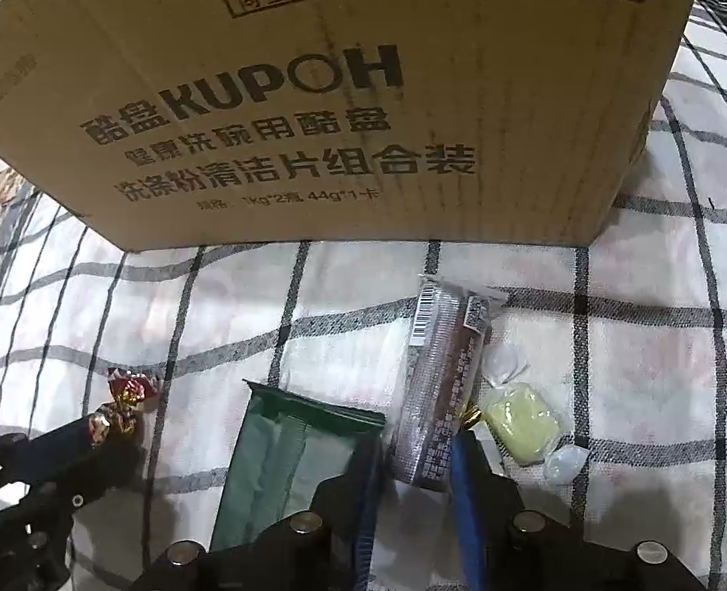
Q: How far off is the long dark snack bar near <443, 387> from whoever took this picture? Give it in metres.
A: roughly 0.122 m
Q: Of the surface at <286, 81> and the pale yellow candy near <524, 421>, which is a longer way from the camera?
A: the pale yellow candy near <524, 421>
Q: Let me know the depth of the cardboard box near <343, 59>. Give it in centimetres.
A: roughly 8.0 cm
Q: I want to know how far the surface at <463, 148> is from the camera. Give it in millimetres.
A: roughly 103 mm
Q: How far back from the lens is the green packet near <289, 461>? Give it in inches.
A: roughly 5.0 in
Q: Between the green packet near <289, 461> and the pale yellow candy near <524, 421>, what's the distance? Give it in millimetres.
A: roughly 77 mm
